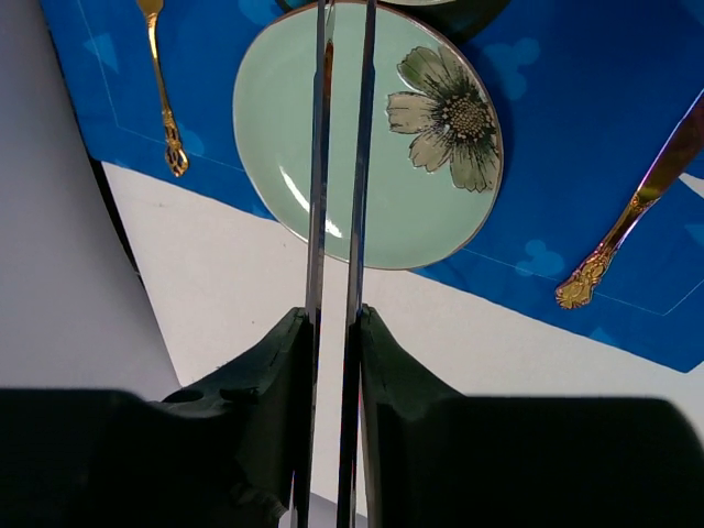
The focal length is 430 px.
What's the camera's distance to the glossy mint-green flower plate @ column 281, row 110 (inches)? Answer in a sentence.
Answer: Its depth is about 12.4 in.
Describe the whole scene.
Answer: A blue placemat with a faint pattern lies on a white surface, holding a pale green plate decorated with a flower. Ornate gold-colored cutlery sits on either side of the plate, and part of another dish shows at the top edge. A dark gripper with two long, thin fingers extends up from the bottom of the view.
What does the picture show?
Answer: A gripper's jaws reach over a pale green plate with a flower design, set on a blue mat between a gold fork and a gold knife.
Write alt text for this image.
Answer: Gripper fingers over a flower-decorated green plate on a blue placemat with gold cutlery.
